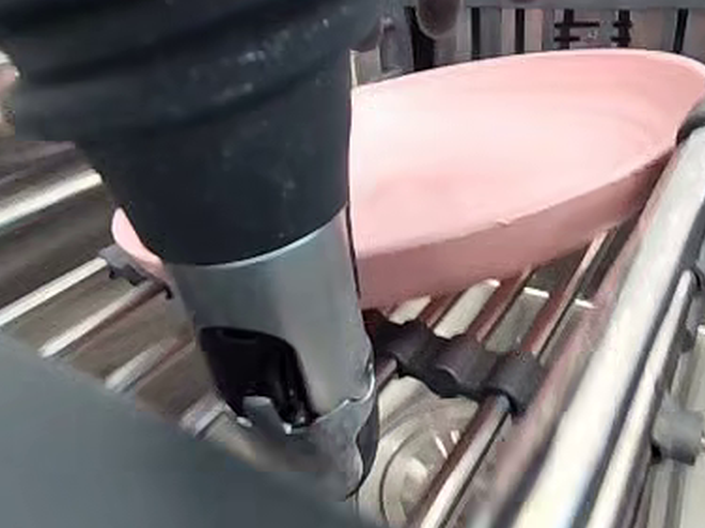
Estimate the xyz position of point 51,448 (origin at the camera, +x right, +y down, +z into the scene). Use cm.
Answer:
(-2.5, 1.5, 4.9)

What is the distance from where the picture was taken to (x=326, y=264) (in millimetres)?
73

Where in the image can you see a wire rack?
(675, 241)

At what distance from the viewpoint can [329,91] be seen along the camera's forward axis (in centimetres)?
5.4

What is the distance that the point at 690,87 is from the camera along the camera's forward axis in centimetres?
19.6

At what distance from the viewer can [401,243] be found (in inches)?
4.35

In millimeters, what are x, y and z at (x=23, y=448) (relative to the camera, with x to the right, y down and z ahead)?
(-28, 15, 50)

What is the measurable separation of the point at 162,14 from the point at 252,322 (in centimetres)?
4.0

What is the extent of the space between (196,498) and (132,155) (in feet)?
0.092

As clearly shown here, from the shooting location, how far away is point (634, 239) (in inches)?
4.27

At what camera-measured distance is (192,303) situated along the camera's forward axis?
0.070 m

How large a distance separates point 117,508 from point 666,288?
81mm

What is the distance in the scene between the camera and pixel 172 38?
4.3 centimetres

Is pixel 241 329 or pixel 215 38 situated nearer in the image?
pixel 215 38

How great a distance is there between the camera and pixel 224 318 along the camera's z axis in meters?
0.071

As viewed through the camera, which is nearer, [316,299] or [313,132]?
[313,132]

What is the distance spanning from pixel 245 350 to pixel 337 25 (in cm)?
4.5
